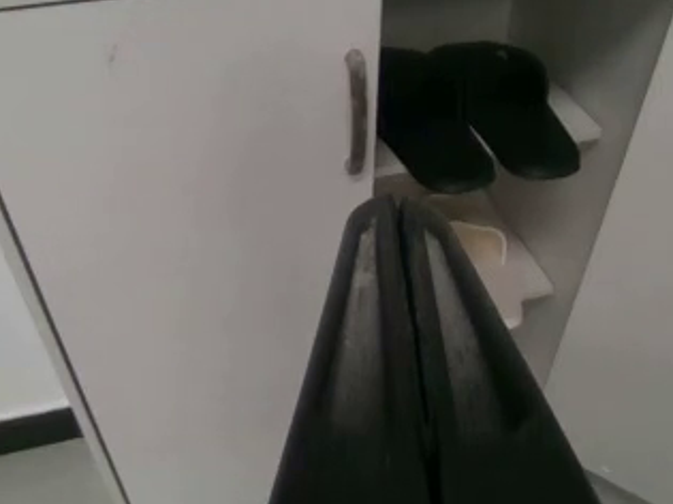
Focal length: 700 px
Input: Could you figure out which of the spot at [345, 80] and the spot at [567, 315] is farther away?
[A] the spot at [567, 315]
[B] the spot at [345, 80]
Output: A
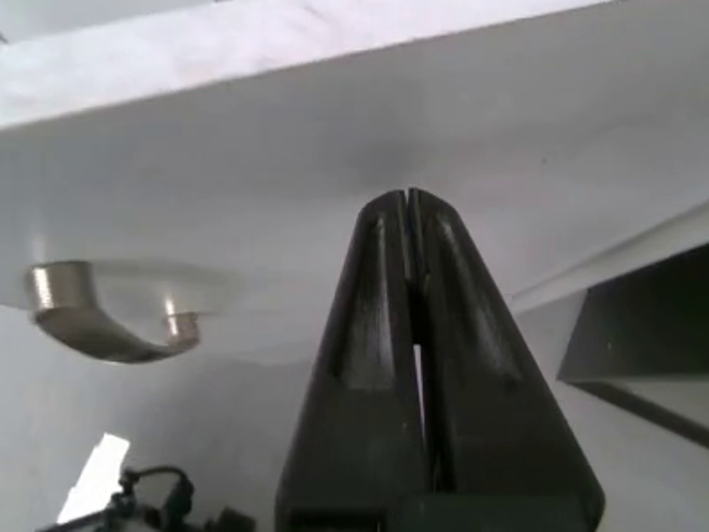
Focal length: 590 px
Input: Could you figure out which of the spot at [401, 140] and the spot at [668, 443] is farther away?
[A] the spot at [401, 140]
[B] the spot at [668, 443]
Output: B
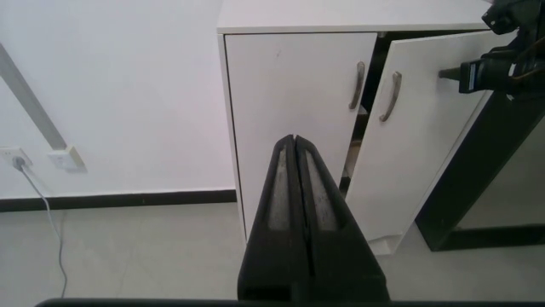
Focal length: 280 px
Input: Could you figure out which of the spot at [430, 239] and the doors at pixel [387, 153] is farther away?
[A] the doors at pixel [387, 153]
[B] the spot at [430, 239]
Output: B
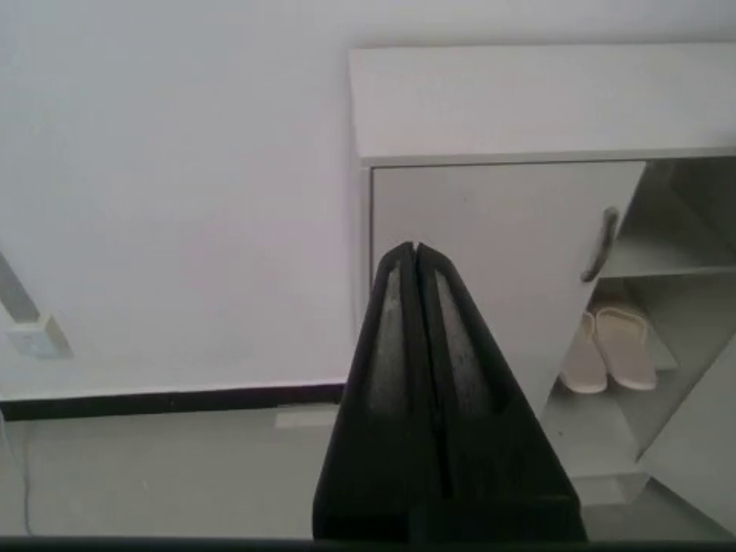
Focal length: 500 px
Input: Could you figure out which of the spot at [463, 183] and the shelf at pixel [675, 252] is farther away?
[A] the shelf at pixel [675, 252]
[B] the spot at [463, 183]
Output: A
